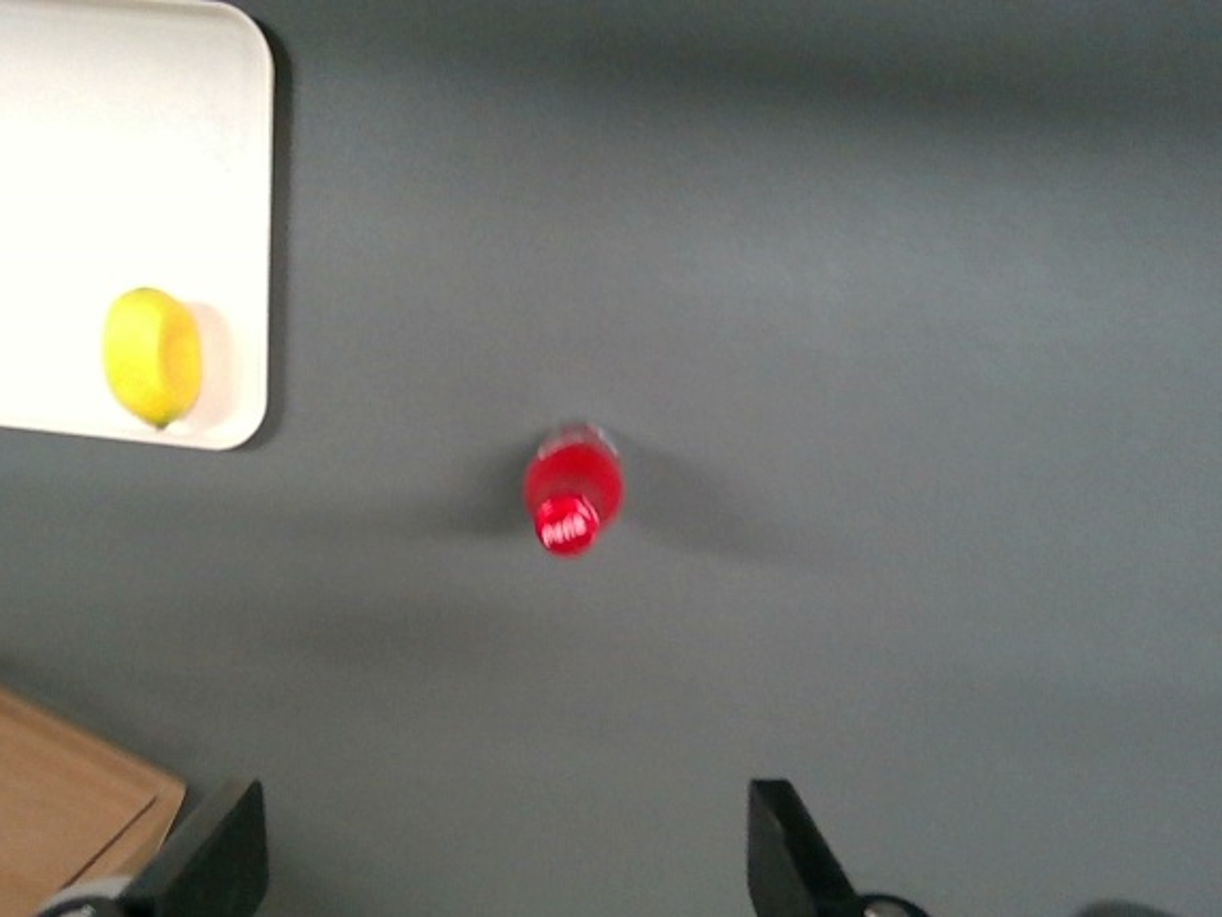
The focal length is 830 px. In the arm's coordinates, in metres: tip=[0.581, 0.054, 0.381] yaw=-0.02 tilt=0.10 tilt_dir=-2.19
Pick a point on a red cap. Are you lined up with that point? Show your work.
Red cap: at (566, 521)
Spot straight below the gripper: (555, 537)
Offset right in the picture ≈ 0.005 m
Offset up in the picture ≈ 0.007 m
Picture right, in the arm's axes = (cos(yaw), sin(yaw)) = (cos(-0.02), sin(-0.02)) = (1.000, -0.020)
Picture up, in the arm's axes = (-sin(yaw), cos(yaw)) = (0.020, 1.000)
Move = offset right * picture right + offset up * picture up = 0.005 * (1.000, -0.020) + 0.007 * (0.020, 1.000) = (0.005, 0.007) m
New position = tip + move = (0.581, 0.054) + (0.005, 0.007) = (0.586, 0.061) m
Distance to move = sqrt(0.005^2 + 0.007^2) = 0.009 m
Lined up (within 0.02 m)? 0.009 < 0.02, so yes
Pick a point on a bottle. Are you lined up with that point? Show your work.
Bottle: at (574, 480)
Spot straight below the gripper: (555, 537)
Offset right in the picture ≈ 0.009 m
Offset up in the picture ≈ 0.020 m
Picture right, in the arm's axes = (cos(yaw), sin(yaw)) = (cos(-0.02), sin(-0.02)) = (1.000, -0.020)
Picture up, in the arm's axes = (-sin(yaw), cos(yaw)) = (0.020, 1.000)
Move = offset right * picture right + offset up * picture up = 0.009 * (1.000, -0.020) + 0.020 * (0.020, 1.000) = (0.009, 0.020) m
New position = tip + move = (0.581, 0.054) + (0.009, 0.020) = (0.590, 0.074) m
Distance to move = sqrt(0.009^2 + 0.020^2) = 0.022 m
Lined up (within 0.02 m)? 0.022 >= 0.02, so no
